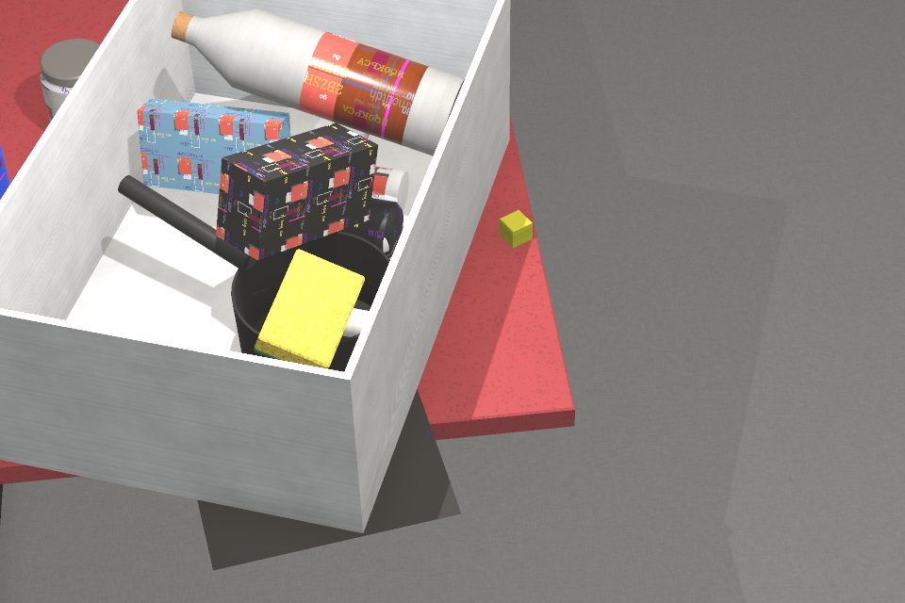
estimated 3D distance, the bottle seen at x=325, y=74 to the box seen at x=295, y=190: 0.14 meters
the sponge seen at x=309, y=312 distance from viewpoint: 1.78 meters
range the point at x=228, y=60 to the sponge seen at x=309, y=312: 0.31 meters
depth to the box seen at x=295, y=190: 1.84 meters
the point at x=203, y=270 to the point at x=491, y=497 dist: 0.94 meters
d(the point at x=120, y=20, the point at x=343, y=302): 0.44 meters
range to the bottle seen at x=325, y=74: 1.90 meters
